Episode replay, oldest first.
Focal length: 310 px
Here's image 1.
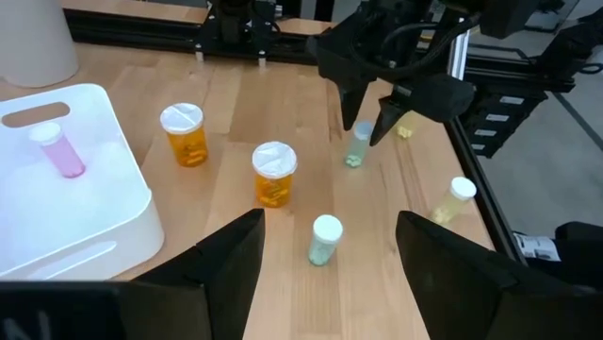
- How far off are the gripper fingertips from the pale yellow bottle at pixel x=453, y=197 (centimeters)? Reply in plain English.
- The pale yellow bottle at pixel x=453, y=197 is 26.8 centimeters away.
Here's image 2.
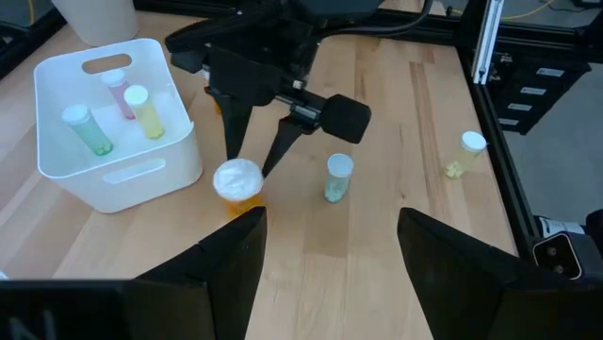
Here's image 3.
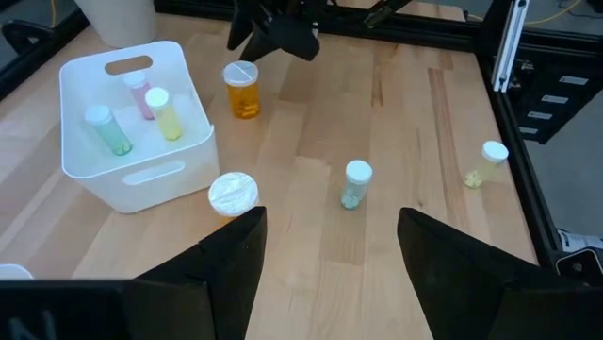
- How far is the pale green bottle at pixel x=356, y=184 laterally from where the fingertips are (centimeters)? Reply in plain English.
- I'd say 4.2 centimeters right.
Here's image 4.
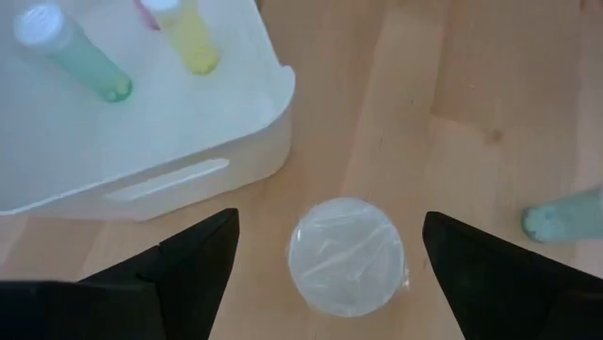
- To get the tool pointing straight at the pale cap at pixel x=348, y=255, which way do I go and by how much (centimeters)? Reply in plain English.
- Move the gripper 0.7 centimeters right and 1.5 centimeters down.
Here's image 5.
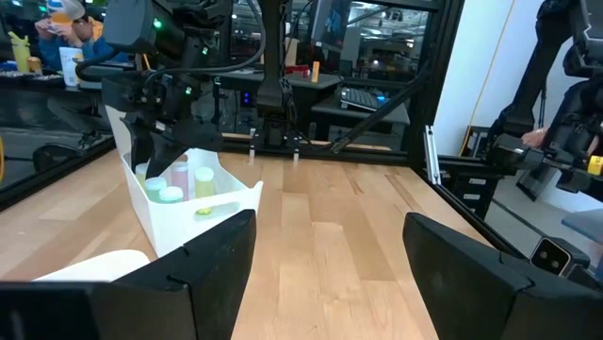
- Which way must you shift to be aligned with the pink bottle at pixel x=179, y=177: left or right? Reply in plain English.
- The answer is left.
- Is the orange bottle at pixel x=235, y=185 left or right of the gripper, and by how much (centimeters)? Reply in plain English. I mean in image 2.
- Probably 7.5 centimeters left.
